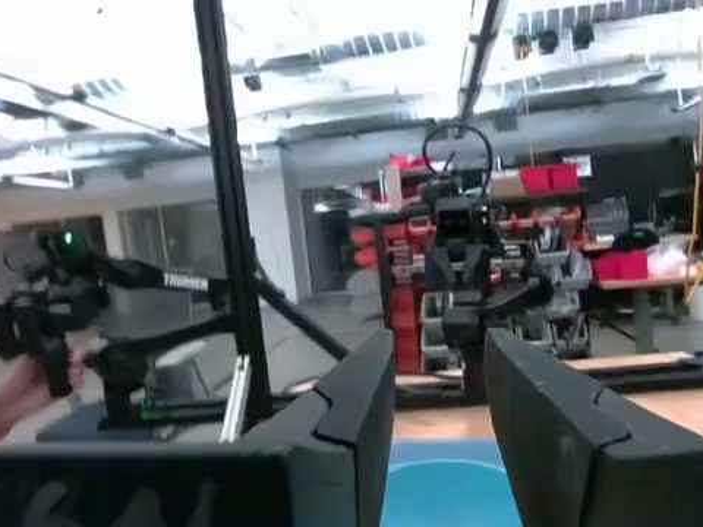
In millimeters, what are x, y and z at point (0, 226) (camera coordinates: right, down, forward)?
(-3548, -380, 5092)

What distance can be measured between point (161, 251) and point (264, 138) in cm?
157.0

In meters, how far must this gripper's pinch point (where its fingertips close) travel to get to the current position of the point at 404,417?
0.63

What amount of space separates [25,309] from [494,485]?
1.795ft

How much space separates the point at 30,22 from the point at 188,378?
2.93 metres

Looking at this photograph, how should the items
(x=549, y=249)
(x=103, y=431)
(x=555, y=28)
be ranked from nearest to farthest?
(x=103, y=431)
(x=549, y=249)
(x=555, y=28)

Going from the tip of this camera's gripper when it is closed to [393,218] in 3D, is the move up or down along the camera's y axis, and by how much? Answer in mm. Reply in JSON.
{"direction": "up", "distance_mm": 260}

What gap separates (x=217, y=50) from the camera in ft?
2.37

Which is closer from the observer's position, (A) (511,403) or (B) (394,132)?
(A) (511,403)

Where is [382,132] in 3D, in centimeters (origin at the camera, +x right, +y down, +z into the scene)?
(33.2, -134.2, 484.8)

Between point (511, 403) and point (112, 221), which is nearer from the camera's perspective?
point (511, 403)

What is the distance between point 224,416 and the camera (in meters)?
0.70

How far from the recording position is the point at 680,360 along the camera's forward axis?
27.71 inches

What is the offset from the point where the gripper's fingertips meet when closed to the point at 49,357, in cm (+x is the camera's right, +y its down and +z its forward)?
(-34.4, 8.2, 42.6)

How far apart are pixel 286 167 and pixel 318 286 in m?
1.27

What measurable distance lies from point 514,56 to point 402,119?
1.28 m

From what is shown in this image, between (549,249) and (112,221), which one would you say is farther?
(112,221)

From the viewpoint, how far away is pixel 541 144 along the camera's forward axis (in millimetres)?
4402

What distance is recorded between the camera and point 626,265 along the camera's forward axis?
2114 mm

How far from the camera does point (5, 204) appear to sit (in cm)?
510.7

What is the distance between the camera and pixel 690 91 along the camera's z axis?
4.18 meters

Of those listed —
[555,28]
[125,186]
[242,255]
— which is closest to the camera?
[242,255]

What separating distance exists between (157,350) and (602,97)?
4.56 meters

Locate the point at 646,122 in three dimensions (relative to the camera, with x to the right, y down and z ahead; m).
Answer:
(2.749, -1.320, 4.167)

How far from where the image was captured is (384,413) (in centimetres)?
8.2

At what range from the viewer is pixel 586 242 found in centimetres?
222.0

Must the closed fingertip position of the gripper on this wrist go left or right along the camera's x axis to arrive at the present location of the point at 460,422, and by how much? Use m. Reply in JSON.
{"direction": "right", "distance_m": 0.134}
